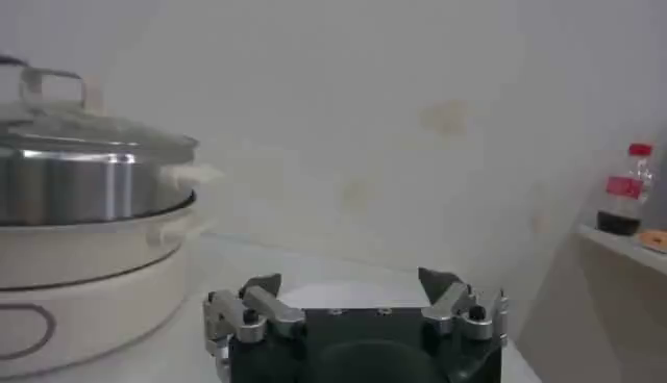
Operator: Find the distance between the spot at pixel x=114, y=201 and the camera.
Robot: 310 millimetres from the camera.
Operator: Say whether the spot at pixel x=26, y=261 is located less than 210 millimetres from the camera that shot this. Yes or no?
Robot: No
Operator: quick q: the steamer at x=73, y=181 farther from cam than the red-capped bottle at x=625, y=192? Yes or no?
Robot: No
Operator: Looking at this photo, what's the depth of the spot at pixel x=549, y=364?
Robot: Maybe 743 millimetres.
